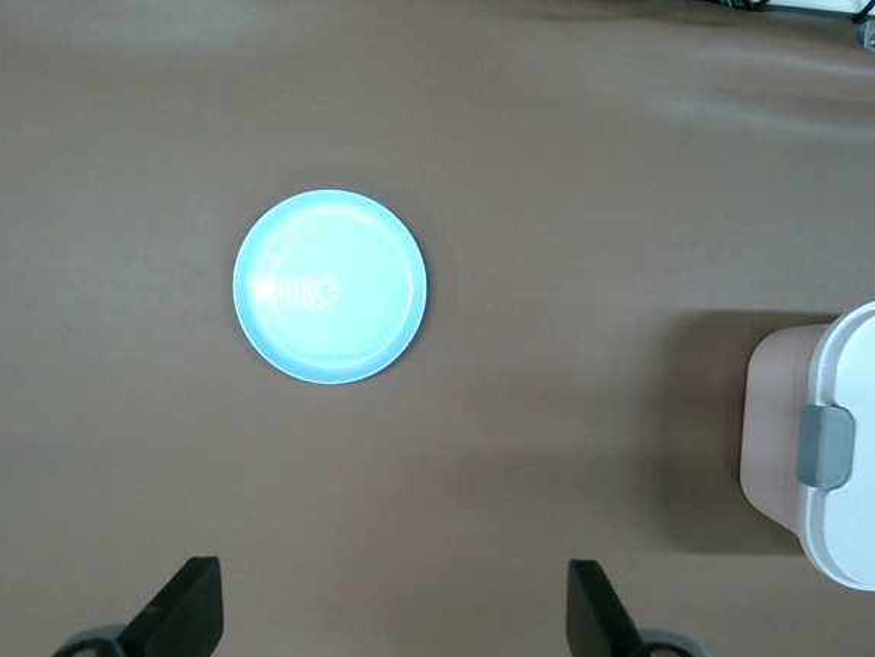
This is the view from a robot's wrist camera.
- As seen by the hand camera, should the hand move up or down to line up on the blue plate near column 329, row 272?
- Up
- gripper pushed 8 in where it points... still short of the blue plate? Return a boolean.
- True
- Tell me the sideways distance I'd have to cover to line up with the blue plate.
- 3.5 in to the left
